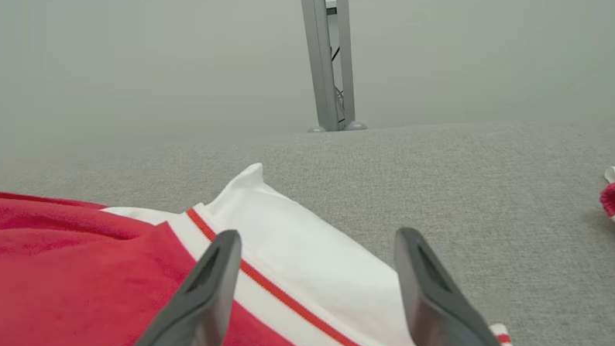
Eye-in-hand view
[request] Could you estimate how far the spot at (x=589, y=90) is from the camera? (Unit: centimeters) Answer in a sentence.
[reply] In camera coordinates, the spot at (x=589, y=90) has a depth of 60.4 cm.
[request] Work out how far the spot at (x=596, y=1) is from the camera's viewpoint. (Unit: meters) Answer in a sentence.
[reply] The distance from the camera to the spot at (x=596, y=1) is 0.540 m.
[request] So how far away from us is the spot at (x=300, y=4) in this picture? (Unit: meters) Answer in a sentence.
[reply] The camera sees the spot at (x=300, y=4) at a depth of 0.595 m.
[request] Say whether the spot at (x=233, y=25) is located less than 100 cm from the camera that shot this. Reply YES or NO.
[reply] YES
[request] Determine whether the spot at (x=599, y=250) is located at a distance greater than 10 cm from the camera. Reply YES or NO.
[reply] YES
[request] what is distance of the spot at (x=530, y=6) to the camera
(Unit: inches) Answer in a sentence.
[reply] The estimated depth of the spot at (x=530, y=6) from the camera is 21.9 in.
